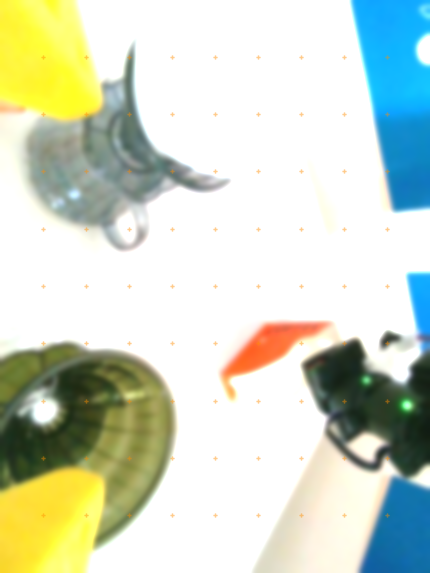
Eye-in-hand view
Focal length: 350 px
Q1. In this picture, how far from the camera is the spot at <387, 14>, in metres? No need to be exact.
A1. Approx. 0.47 m

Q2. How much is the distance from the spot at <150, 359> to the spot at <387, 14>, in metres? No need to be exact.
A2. Approx. 0.55 m

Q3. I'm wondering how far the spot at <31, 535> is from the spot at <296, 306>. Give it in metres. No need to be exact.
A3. Approx. 0.59 m

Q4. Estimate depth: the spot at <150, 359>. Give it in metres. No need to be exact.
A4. Approx. 0.42 m

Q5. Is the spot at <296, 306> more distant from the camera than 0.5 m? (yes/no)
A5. Yes

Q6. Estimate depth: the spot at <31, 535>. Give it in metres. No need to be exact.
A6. Approx. 0.07 m

